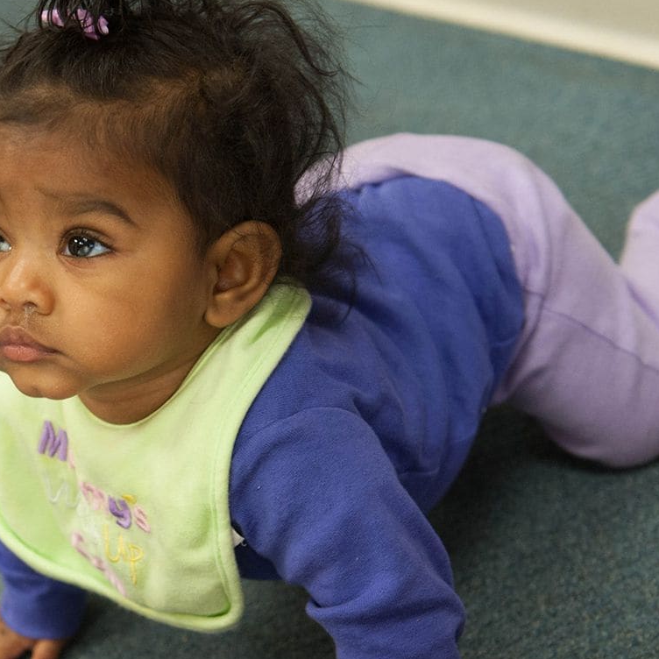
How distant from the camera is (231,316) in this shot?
0.76 meters

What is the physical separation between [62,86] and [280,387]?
0.73ft

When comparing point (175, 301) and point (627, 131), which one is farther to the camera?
point (627, 131)

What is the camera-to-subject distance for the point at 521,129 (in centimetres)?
158

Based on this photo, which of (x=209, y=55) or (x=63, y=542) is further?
(x=63, y=542)

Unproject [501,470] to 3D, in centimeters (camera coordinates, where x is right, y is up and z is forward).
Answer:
(16, -13, 111)

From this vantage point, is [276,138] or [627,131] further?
[627,131]

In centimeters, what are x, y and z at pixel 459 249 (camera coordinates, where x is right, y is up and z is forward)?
(10, 6, 95)

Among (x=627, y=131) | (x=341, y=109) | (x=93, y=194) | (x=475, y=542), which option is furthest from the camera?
(x=627, y=131)

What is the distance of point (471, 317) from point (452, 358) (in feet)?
0.12

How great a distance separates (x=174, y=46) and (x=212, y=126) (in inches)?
2.0

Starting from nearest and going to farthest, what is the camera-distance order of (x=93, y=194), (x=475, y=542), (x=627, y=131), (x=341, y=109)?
(x=93, y=194), (x=341, y=109), (x=475, y=542), (x=627, y=131)

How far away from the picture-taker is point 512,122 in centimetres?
160

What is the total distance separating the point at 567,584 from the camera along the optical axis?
0.99 meters

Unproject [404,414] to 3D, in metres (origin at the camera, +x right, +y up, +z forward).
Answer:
(0.05, -0.06, 0.83)

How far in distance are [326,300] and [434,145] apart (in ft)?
0.85

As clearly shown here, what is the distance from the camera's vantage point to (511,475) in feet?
3.61

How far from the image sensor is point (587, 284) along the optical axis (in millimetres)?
1008

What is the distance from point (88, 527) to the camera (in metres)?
0.86

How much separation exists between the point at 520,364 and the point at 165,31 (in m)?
0.44

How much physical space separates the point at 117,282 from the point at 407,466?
27cm

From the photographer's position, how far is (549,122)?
1.59m

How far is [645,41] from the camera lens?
166 cm
